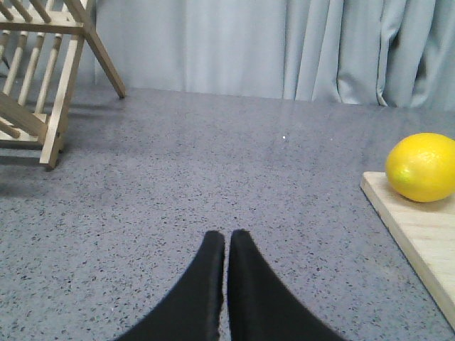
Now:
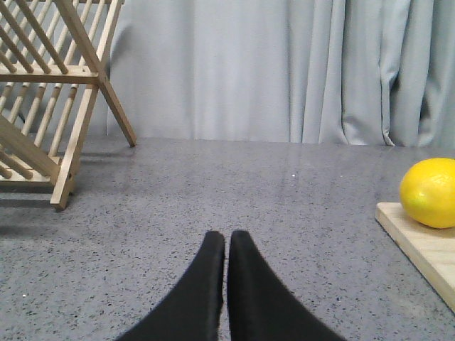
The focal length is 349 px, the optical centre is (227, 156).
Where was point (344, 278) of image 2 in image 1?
[325, 248]
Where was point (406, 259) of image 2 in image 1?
[385, 230]
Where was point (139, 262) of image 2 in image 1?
[130, 227]
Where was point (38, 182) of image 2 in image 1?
[25, 142]
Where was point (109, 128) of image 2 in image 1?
[98, 77]
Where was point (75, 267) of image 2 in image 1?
[66, 231]
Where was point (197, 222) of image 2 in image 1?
[187, 186]
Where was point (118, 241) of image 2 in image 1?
[109, 205]
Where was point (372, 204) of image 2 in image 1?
[359, 171]
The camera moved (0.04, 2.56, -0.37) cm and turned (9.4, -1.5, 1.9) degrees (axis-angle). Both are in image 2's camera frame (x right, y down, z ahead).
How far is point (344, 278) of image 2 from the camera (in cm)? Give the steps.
Match in image 1: (325, 248)
Lens distortion: small
With the camera's turn undone = (325, 248) rotated by (-9.4, 1.5, -1.9) degrees = (345, 310)
Parallax in y = 310 - 278 = 32 px
Pixels from centre = 310 - 156 = 154 px
Depth = (focal length * move down - pixels from centre * move ahead) / parallax = (349 * 2.56 - 154 * (-0.37)) / 32 = (893.44 - (-56.98)) / 32 = 950.42 / 32 = 29.7 cm
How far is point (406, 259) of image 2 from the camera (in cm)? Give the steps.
Match in image 1: (385, 230)
Lens distortion: small
With the camera's turn undone = (385, 230) rotated by (-9.4, 1.5, -1.9) degrees = (408, 288)
Parallax in y = 288 - 259 = 29 px
Pixels from centre = 288 - 156 = 132 px
Depth = (focal length * move down - pixels from centre * move ahead) / parallax = (349 * 2.56 - 132 * (-0.37)) / 29 = (893.44 - (-48.84)) / 29 = 942.28 / 29 = 32.5 cm
